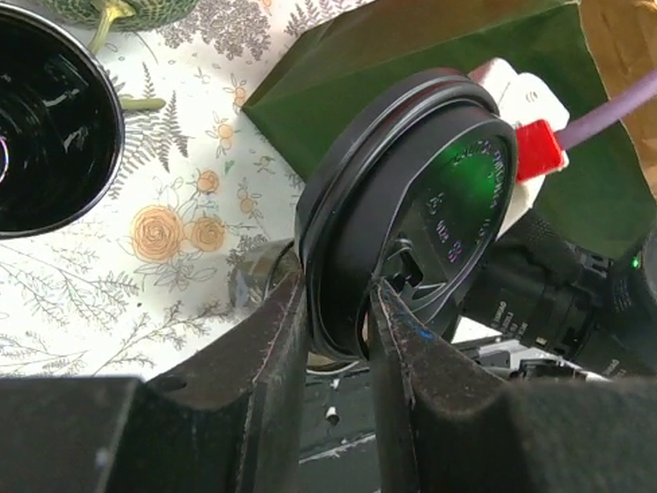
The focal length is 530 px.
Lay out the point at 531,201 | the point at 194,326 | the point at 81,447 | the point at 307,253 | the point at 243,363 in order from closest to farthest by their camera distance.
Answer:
the point at 81,447 < the point at 243,363 < the point at 307,253 < the point at 531,201 < the point at 194,326

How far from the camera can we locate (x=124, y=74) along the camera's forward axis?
35.9cm

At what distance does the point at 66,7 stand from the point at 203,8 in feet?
0.455

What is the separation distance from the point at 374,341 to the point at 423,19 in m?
0.272

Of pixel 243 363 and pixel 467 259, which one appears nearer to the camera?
pixel 243 363

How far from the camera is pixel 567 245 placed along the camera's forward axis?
0.254 metres

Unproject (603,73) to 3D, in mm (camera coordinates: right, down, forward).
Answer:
(194, -122, 360)

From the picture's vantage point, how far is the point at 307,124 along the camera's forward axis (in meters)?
0.397

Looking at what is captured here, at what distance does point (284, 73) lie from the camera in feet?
1.343

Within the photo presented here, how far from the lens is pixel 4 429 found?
3.3 centimetres

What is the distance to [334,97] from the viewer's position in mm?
357

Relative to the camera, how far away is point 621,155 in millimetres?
270

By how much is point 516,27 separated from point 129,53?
25.6 centimetres

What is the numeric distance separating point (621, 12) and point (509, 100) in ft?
0.658

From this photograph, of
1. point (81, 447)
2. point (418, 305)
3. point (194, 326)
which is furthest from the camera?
point (194, 326)

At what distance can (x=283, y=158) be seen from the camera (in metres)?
0.454

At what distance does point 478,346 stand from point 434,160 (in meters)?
0.595

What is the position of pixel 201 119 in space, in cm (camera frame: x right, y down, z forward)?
(-9.6, -9.6, 39.9)

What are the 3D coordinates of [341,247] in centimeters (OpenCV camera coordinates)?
(0.3, 0.0, 12.5)

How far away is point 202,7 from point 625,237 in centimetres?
34.2

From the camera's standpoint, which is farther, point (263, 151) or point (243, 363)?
point (263, 151)

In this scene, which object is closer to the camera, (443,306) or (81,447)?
(81,447)

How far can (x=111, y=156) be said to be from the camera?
0.228m
